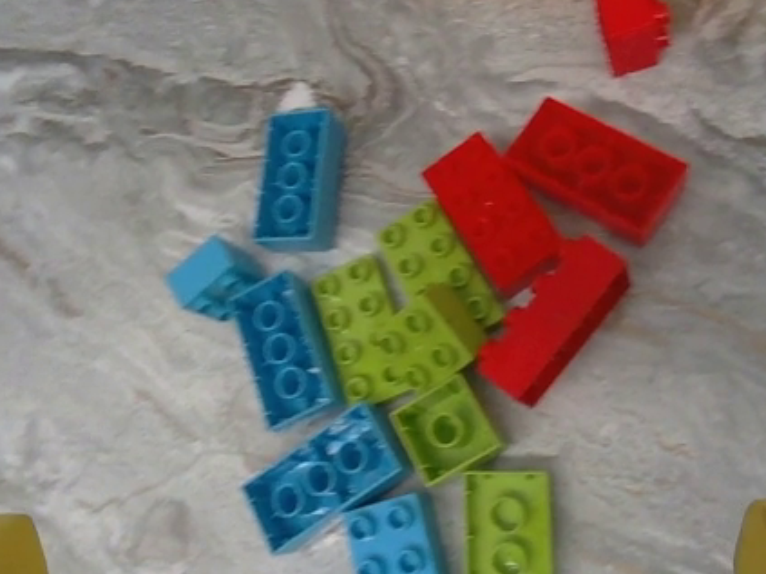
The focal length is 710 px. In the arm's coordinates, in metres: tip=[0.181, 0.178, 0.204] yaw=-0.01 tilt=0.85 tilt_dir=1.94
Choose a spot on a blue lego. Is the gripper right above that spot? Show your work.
Blue lego: pixel (354, 459)
Going straight down, the gripper lands at: (590, 522)
Gap right in the picture ≈ -0.087 m
Gap up in the picture ≈ 0.025 m
Picture right, in the arm's axes = (cos(yaw), sin(yaw)) = (cos(-0.01), sin(-0.01)) = (1.000, -0.010)
Picture up, in the arm's axes = (-sin(yaw), cos(yaw)) = (0.010, 1.000)
Move = gap right × picture right + gap up × picture up = -0.087 × (1.000, -0.010) + 0.025 × (0.010, 1.000) = (-0.087, 0.026) m
New position = tip + move = (0.181, 0.178) + (-0.087, 0.026) = (0.094, 0.204) m
Length of the move = √((-0.087)² + 0.026²) = 0.091 m
Lined up (within 0.02 m)? 0.091 ≥ 0.02, so no
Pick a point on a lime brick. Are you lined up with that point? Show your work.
Lime brick: pixel (446, 435)
Going straight down, the gripper lands at: (590, 522)
Gap right in the picture ≈ -0.049 m
Gap up in the picture ≈ 0.033 m
Picture right, in the arm's axes = (cos(yaw), sin(yaw)) = (cos(-0.01), sin(-0.01)) = (1.000, -0.010)
Picture up, in the arm's axes = (-sin(yaw), cos(yaw)) = (0.010, 1.000)
Move = gap right × picture right + gap up × picture up = -0.049 × (1.000, -0.010) + 0.033 × (0.010, 1.000) = (-0.049, 0.033) m
New position = tip + move = (0.181, 0.178) + (-0.049, 0.033) = (0.132, 0.211) m
Length of the move = √((-0.049)² + 0.033²) = 0.059 m
Lined up (within 0.02 m)? 0.059 ≥ 0.02, so no
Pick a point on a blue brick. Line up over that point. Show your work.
Blue brick: pixel (297, 210)
Going straight down, the gripper lands at: (590, 522)
Gap right in the picture ≈ -0.114 m
Gap up in the picture ≈ 0.138 m
Picture right, in the arm's axes = (cos(yaw), sin(yaw)) = (cos(-0.01), sin(-0.01)) = (1.000, -0.010)
Picture up, in the arm's axes = (-sin(yaw), cos(yaw)) = (0.010, 1.000)
Move = gap right × picture right + gap up × picture up = -0.114 × (1.000, -0.010) + 0.138 × (0.010, 1.000) = (-0.113, 0.139) m
New position = tip + move = (0.181, 0.178) + (-0.113, 0.139) = (0.068, 0.317) m
Length of the move = √((-0.113)² + 0.139²) = 0.179 m
Lined up before moving (within 0.02 m)? 0.179 ≥ 0.02, so no
